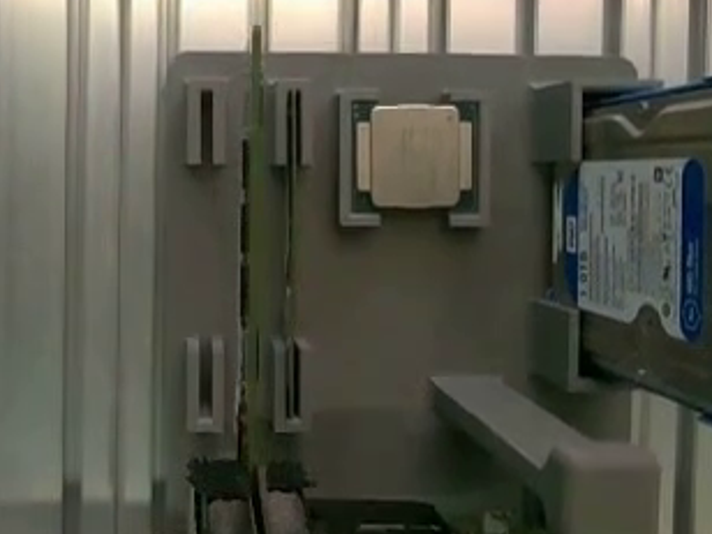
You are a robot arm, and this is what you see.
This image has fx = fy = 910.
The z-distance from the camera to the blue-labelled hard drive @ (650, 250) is 33.3 cm.
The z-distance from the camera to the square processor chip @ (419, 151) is 39.0 cm.
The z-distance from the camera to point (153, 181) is 39.2 cm.
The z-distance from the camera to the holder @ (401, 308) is 40.9 cm.
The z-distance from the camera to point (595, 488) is 28.3 cm.
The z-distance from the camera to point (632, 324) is 34.7 cm.
